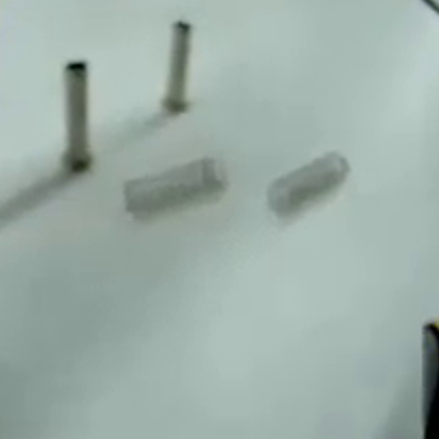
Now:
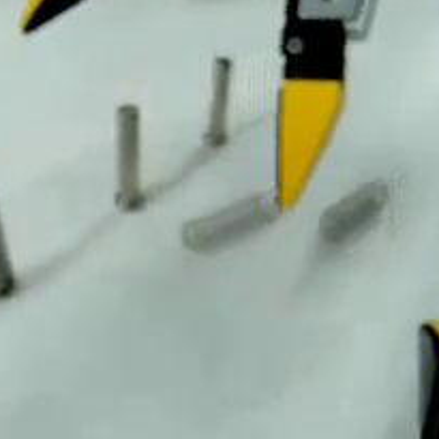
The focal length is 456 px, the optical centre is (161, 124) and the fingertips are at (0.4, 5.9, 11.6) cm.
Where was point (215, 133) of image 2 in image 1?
[173, 99]
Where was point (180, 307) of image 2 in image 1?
[118, 266]
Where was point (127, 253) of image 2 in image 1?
[70, 211]
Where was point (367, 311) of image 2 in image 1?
[324, 286]
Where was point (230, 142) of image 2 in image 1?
[189, 109]
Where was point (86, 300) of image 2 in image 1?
[23, 255]
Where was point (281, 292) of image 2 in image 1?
[230, 259]
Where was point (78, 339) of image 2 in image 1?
[10, 292]
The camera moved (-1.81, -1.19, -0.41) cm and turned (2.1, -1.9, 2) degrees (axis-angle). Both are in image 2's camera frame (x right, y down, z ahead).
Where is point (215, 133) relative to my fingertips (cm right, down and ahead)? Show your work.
Same point in image 1: (173, 99)
Lens distortion: small
Corrected for the turn = (173, 99) rotated by (-2.1, 1.9, -2) degrees = (188, 115)
Shift in x = 188 - 215 = -27 px
Pixels from centre = 188 - 161 = 27 px
Depth = (focal length × move right - pixels from centre × move ahead) / shift = (456 × (-1.81) - 27 × (-0.41)) / (-27) = (-825.36 - (-11.07)) / (-27) = -814.29 / (-27) = 30.2 cm
Right of the camera = (x - centre x) × depth / focal length = (215 - 161) × 30.2 / 456 = 3.6 cm
Down from the camera = (y - centre y) × depth / focal length = (133 - 124) × 30.2 / 456 = 0.6 cm
From the fingertips = (right, down, depth) - fingertips = (3.6, 0.6, 30.2) - (0.4, 5.9, 11.6) = (3.2, -5.3, 18.6) cm
Would the fingertips close on that exact spot? no
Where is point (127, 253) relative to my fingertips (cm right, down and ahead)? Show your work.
Same point in image 1: (70, 211)
Lens distortion: small
Corrected for the turn = (70, 211) rotated by (-2.1, 1.9, -2) degrees = (88, 231)
Shift in x = 88 - 127 = -39 px
Pixels from centre = 88 - 161 = -73 px
Depth = (focal length × move right - pixels from centre × move ahead) / shift = (456 × (-1.81) - (-73) × (-0.41)) / (-39) = (-825.36 - 29.93) / (-39) = -855.29 / (-39) = 21.9 cm
Right of the camera ≈ -1.7 cm
Down from the camera ≈ 6.4 cm
From the fingertips = (right, down, depth) - fingertips = (-1.7, 6.4, 21.9) - (0.4, 5.9, 11.6) = (-2.1, 0.5, 10.3) cm
Would the fingertips close on that exact spot? no
